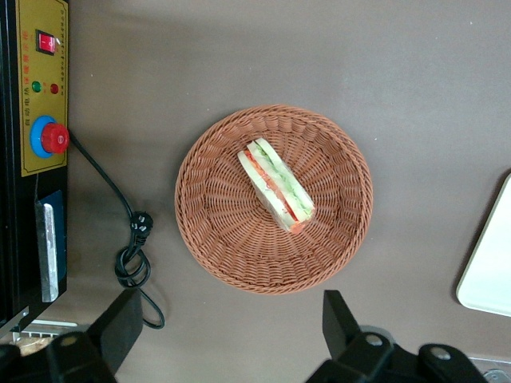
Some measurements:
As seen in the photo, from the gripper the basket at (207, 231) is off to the left.
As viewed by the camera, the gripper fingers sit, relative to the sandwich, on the left.
